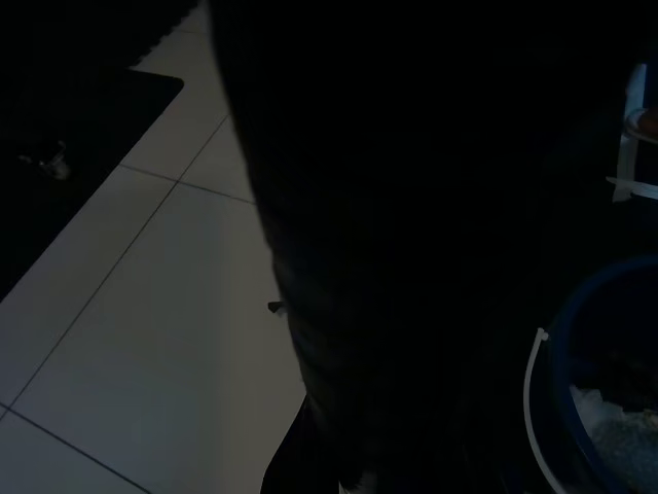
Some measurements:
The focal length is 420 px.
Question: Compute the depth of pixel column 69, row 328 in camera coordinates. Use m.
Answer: 0.766 meters.

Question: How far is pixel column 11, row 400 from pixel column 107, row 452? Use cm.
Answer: 21.3 centimeters.

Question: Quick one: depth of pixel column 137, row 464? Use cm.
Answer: 67.4 centimeters.

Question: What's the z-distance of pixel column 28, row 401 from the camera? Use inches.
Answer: 28.6 inches.

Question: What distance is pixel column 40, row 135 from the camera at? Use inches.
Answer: 35.4 inches.

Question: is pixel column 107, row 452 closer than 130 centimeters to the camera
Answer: Yep.

